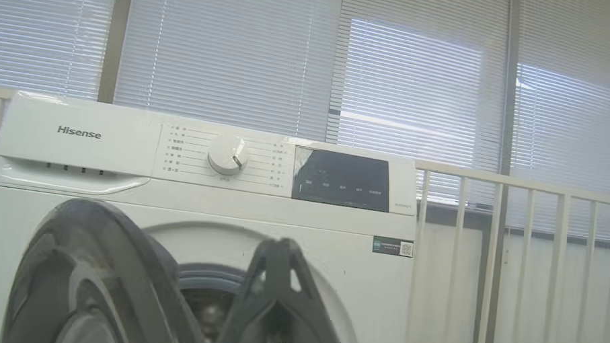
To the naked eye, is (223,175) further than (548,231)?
No

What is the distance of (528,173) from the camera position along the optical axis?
1646 mm

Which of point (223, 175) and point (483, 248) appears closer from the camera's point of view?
point (223, 175)

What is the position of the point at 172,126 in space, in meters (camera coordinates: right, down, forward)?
(-0.185, -0.063, 0.451)

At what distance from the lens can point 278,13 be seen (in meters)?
1.468

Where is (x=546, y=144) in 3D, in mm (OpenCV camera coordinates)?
(1192, -134, 1678)

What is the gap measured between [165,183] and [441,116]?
1457 mm

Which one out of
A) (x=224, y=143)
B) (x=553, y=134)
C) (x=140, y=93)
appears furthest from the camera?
(x=553, y=134)

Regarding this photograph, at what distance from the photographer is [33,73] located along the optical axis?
119.7cm

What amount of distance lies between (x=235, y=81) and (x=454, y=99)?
3.388ft

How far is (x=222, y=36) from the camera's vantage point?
4.608 feet

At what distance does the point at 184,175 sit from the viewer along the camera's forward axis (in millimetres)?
438

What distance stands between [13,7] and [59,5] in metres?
0.172

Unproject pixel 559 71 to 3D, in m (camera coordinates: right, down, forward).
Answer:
(1.288, -0.506, 1.723)

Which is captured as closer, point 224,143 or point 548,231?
point 224,143

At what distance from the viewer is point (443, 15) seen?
1643mm

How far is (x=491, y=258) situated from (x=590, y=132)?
0.888 metres

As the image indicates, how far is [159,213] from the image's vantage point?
42.0cm

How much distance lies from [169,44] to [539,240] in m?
1.855

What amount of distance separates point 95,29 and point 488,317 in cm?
205.4

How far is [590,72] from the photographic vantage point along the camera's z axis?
1.749m

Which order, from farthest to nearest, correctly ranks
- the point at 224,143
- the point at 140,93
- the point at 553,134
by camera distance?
1. the point at 553,134
2. the point at 140,93
3. the point at 224,143

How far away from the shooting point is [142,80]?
1.316 meters
